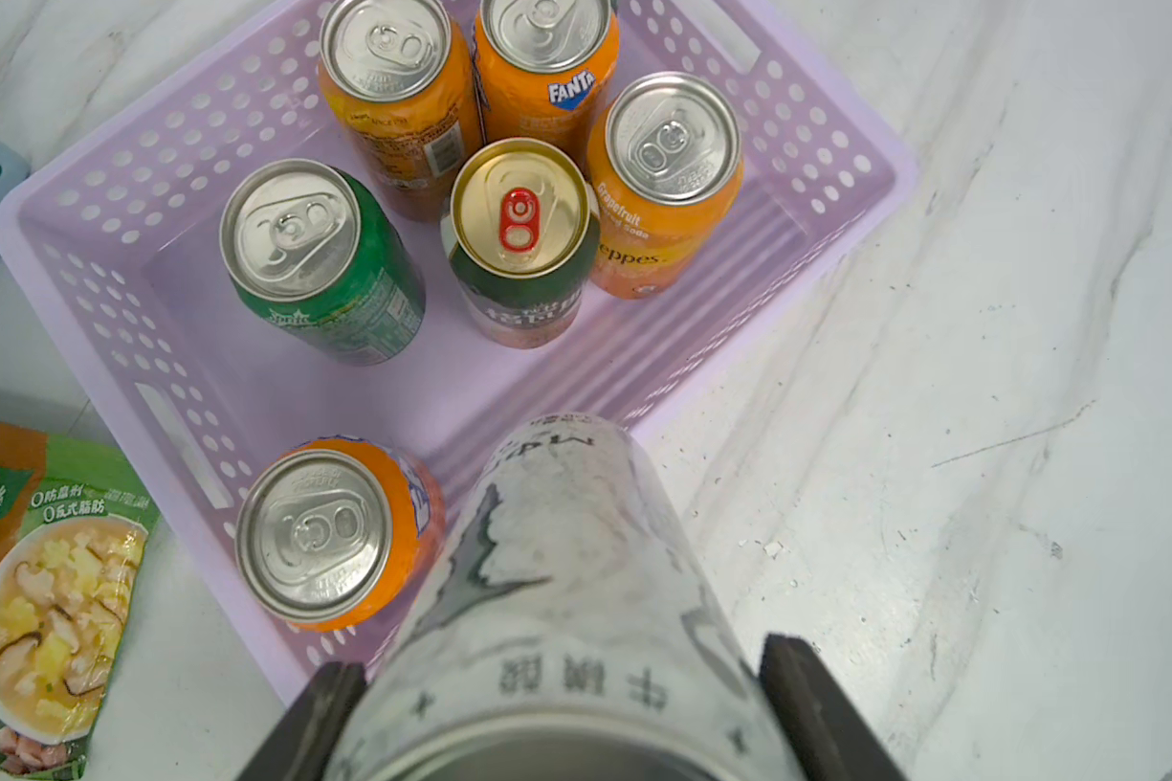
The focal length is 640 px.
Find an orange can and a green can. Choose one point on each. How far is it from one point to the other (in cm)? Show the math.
Orange can: at (666, 170), depth: about 24.9 cm
Green can: at (315, 258), depth: about 24.4 cm
Offset across the image: about 13.8 cm
Depth offset = 24.9 - 24.4 = 0.5 cm
Straight-line distance = sqrt(offset across the image^2 + depth offset^2) = sqrt(13.8^2 + 0.5^2) = 13.8 cm
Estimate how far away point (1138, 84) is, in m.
0.38
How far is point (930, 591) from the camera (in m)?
0.33
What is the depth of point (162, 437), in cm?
26.7
